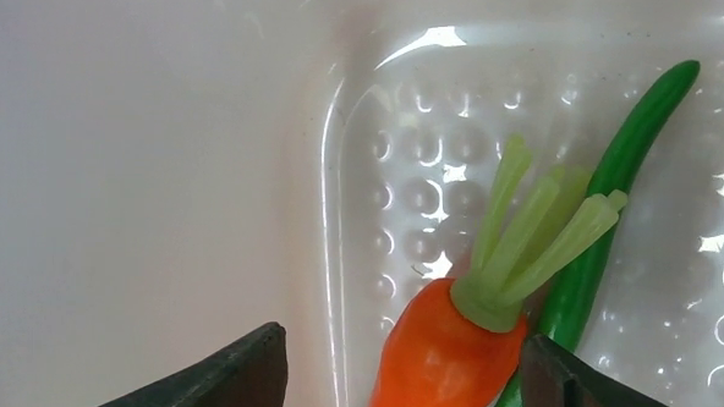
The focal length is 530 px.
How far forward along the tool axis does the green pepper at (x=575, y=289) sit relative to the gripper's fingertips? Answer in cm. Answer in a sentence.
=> Depth-wise, along the approach, the green pepper at (x=575, y=289) lies in front of the fingers by 2.0 cm.
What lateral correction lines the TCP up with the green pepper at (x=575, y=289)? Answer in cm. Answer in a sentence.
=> The left/right gap between the gripper fingers and the green pepper at (x=575, y=289) measures 5.4 cm to the right.
